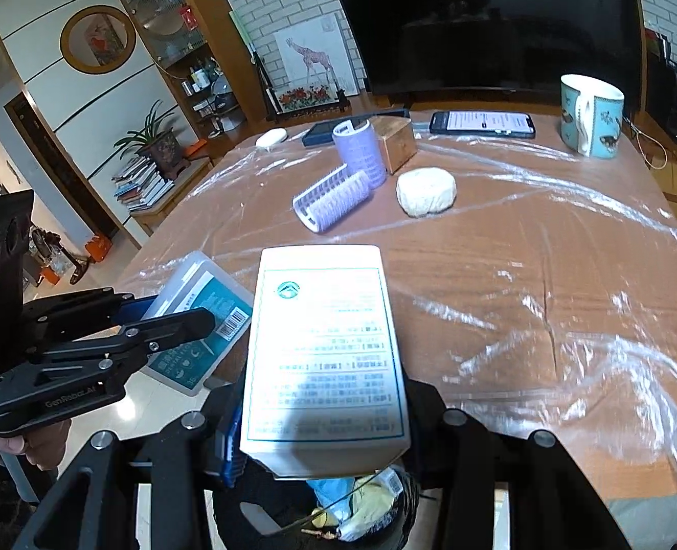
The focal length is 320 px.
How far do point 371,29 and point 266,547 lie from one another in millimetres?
1513

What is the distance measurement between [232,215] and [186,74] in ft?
6.559

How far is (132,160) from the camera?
1432 millimetres

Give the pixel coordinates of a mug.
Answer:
(589,114)

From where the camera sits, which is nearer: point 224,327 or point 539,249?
point 224,327

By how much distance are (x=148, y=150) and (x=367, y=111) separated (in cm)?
119.8

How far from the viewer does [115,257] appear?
93.11 inches

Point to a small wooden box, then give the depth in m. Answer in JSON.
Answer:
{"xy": [395, 144], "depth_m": 0.318}

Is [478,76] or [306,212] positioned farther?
[478,76]

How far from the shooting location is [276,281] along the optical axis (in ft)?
0.351

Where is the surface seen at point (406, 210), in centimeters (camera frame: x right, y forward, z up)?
(6.2, 27.7, 5.9)

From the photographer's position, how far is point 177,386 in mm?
164

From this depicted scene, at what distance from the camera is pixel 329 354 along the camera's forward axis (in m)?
0.089

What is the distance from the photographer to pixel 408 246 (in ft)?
0.849

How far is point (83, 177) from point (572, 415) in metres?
2.025

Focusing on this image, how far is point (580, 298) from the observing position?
175 millimetres

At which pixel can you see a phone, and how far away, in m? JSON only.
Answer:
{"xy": [481, 124], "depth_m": 0.348}

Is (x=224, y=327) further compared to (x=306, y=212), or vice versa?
(x=306, y=212)

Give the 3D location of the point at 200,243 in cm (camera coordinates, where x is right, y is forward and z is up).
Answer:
(-17.2, 36.8, 4.0)

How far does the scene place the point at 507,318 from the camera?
0.188m
